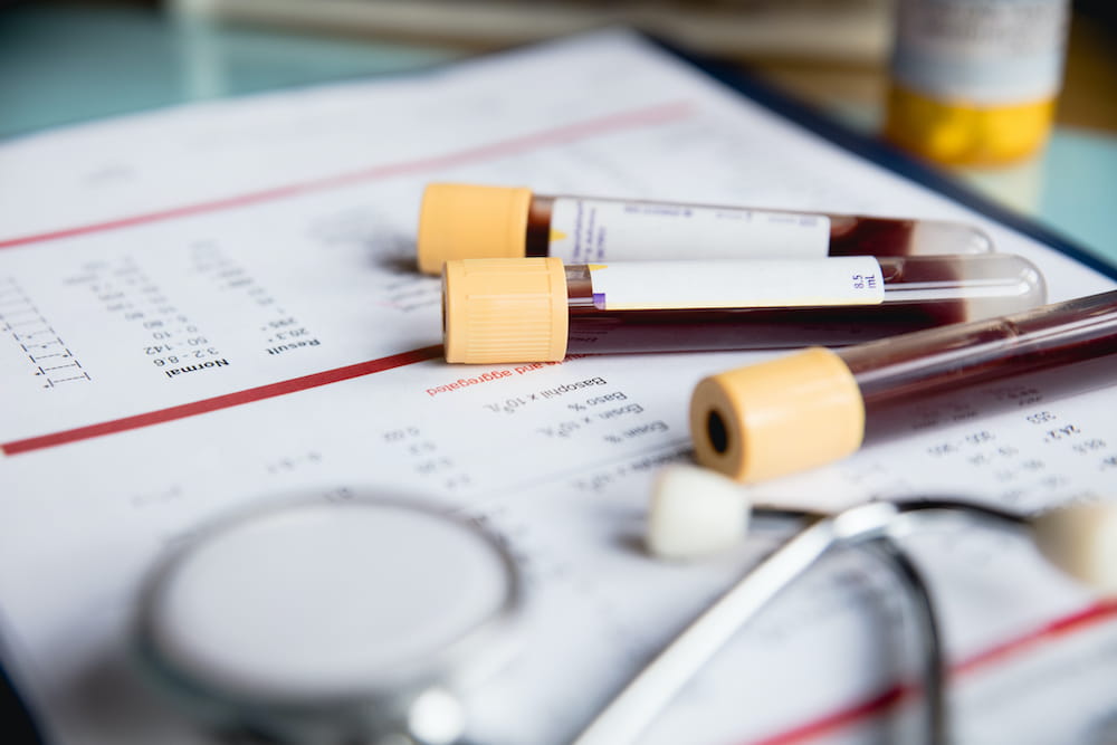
The distance from the white ear tip at 695,513 to pixel 428,80 is 21.3 centimetres.
Along the camera's viewing axis, the yellow tube cap at 777,417 is 25.9 centimetres out.
The camera's distance to the white label on tube at 737,283 is greater than its distance to the white ear tip at 695,513 by 5.0 centimetres.
Comparing pixel 818,153 and the blood collection tube at 715,303, the smaller distance from the camera belongs to the blood collection tube at 715,303.
From the look of it, pixel 428,80 is 42.9 centimetres from the camera.
